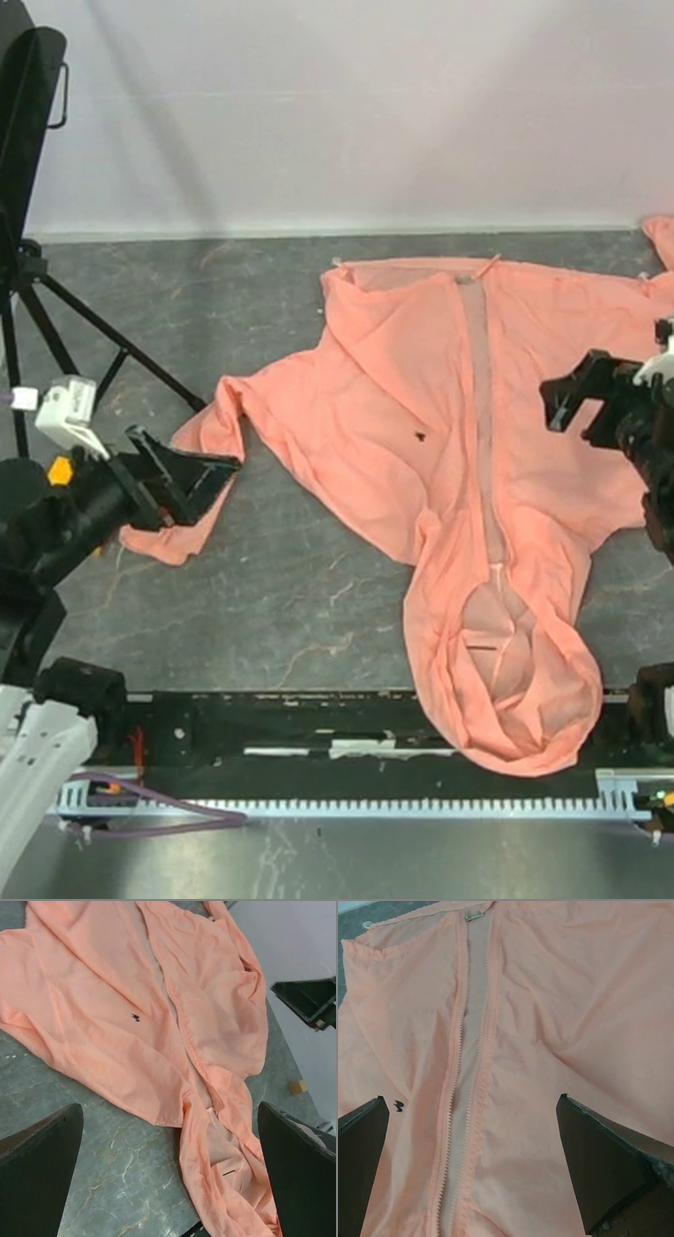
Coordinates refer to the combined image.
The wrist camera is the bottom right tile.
Prompt: At what distance from the camera does the zipper at column 458, row 1060 appear?
Response: 35.2 cm, roughly.

Prompt: Gripper needs to go left or right to reach the zipper at column 458, row 1060?
Response: Left, I think.

